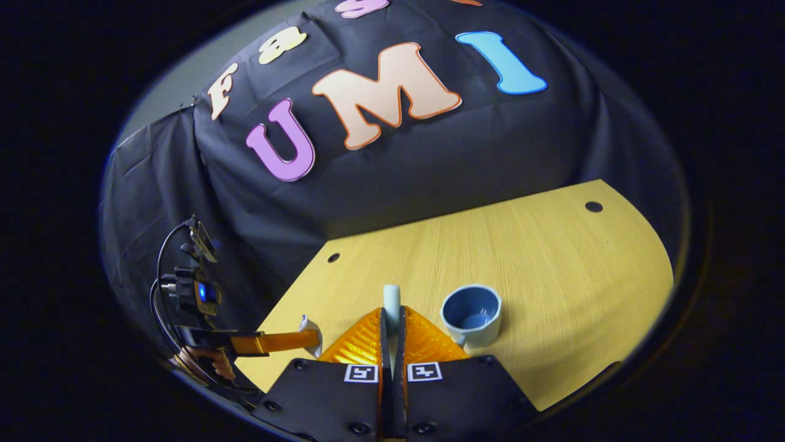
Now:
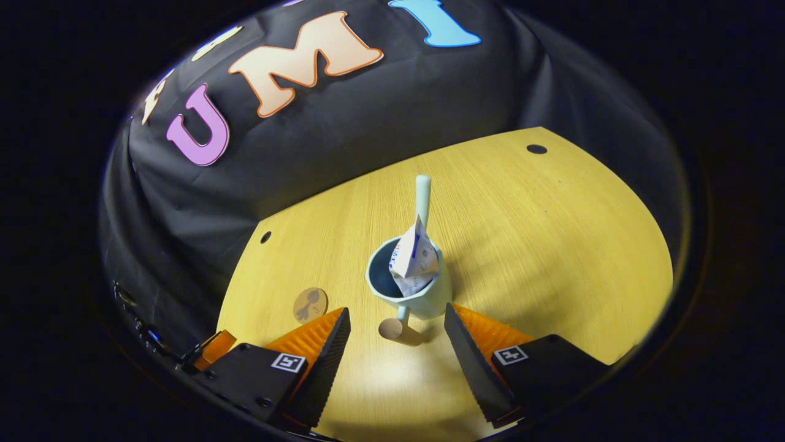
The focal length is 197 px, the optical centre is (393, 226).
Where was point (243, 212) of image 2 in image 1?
[314, 229]
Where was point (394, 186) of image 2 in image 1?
[464, 232]
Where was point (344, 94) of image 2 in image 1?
[426, 139]
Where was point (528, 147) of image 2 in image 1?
[587, 204]
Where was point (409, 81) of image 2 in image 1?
[486, 132]
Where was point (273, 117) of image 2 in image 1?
[360, 151]
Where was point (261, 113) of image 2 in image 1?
[348, 144]
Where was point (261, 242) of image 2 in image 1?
[328, 261]
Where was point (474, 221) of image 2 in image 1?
[529, 275]
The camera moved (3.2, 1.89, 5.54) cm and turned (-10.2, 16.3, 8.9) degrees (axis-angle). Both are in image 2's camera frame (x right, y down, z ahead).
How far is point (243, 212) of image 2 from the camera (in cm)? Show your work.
Match in image 1: (314, 229)
Lens distortion: too large to triangulate
Depth by eye ≈ 58.5 cm
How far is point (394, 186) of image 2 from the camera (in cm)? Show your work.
Match in image 1: (464, 232)
Lens distortion: small
With the camera's turn undone = (464, 232) rotated by (10.2, -16.3, -8.9) degrees = (403, 191)
Parallax in x = 403 − 394 = 9 px, too small to triangulate
Depth by eye ≈ 45.3 cm
